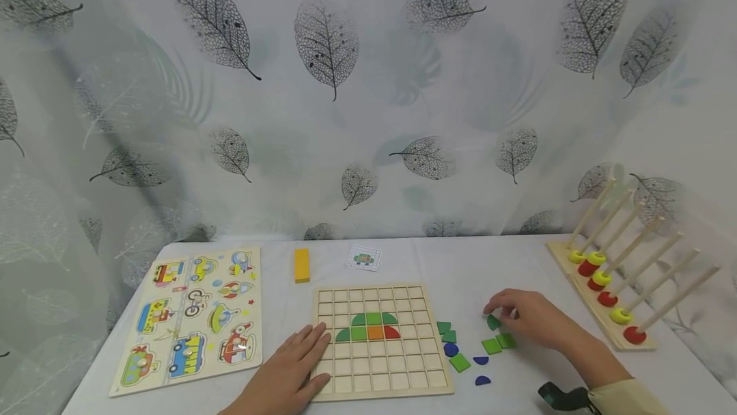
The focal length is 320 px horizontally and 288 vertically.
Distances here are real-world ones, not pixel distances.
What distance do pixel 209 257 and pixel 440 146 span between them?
557mm

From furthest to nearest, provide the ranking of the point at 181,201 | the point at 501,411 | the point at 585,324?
the point at 181,201 → the point at 585,324 → the point at 501,411

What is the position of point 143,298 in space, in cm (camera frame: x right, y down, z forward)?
(-43.6, 19.7, 61.1)

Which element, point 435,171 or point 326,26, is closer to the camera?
point 326,26

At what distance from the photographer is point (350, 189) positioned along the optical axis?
2.218 feet

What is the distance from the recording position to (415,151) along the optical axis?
64.5cm

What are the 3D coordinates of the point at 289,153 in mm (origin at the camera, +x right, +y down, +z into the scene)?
(-152, -114, 622)

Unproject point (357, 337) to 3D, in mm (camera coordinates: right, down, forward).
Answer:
(-19, 251, 557)

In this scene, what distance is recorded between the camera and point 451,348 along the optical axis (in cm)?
54.6

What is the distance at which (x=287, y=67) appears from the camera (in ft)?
1.706

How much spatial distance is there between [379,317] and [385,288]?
0.072 metres

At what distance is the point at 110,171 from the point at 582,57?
2.756 ft

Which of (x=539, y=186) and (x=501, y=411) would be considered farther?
(x=539, y=186)

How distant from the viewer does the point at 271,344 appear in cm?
54.3

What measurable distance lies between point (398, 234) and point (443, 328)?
10.57 inches

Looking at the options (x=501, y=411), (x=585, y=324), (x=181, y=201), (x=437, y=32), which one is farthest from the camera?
(x=181, y=201)

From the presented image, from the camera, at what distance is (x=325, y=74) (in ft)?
1.746

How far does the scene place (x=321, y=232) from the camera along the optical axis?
2.462 ft

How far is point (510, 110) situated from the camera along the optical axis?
2.009 feet

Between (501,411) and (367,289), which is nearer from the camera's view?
(501,411)

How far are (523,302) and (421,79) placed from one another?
439 millimetres

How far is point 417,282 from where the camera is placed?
2.157 ft

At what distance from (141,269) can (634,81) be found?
105.6cm
